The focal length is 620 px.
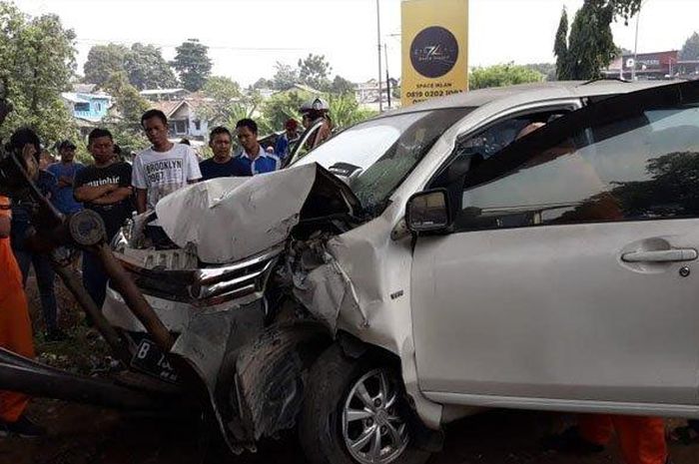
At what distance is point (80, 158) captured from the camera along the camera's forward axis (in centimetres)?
3347

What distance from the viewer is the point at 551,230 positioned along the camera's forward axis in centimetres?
256

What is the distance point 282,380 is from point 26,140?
2892mm

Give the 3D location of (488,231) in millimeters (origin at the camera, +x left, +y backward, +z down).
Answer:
(-597, -2637, -4)

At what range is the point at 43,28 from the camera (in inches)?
997

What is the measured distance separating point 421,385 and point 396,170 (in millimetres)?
1067

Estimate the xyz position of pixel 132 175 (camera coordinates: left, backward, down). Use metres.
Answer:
(1.83, -5.19, -0.48)

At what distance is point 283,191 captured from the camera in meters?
2.88

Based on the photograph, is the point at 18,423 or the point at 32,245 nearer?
the point at 32,245

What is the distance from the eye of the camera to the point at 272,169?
21.2ft

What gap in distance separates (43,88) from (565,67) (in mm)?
21191

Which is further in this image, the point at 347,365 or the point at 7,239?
the point at 7,239

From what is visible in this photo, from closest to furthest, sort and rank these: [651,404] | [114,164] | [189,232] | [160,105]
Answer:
1. [651,404]
2. [189,232]
3. [114,164]
4. [160,105]

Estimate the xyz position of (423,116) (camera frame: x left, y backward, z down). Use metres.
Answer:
(-0.42, -3.45, -0.65)

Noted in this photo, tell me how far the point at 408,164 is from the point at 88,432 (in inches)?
96.7

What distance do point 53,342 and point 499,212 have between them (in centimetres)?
421

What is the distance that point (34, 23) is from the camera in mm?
25344

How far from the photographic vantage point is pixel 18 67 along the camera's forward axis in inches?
991

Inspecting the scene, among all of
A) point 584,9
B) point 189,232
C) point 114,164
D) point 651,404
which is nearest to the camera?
point 651,404

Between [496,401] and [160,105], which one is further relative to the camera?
[160,105]

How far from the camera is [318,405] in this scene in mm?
2646

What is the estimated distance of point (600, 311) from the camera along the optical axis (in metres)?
2.45

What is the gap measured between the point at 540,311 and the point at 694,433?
149 centimetres
